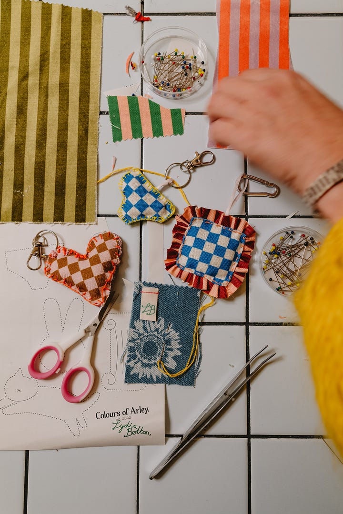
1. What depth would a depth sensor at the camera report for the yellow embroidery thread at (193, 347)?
Around 24.4 inches.
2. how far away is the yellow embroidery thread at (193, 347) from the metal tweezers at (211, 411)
Around 2.9 inches.
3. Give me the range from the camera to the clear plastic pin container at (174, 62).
Around 25.1 inches.
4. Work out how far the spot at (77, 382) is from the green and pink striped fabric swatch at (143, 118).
Around 12.4 inches.
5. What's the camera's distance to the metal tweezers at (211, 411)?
Around 24.1 inches.
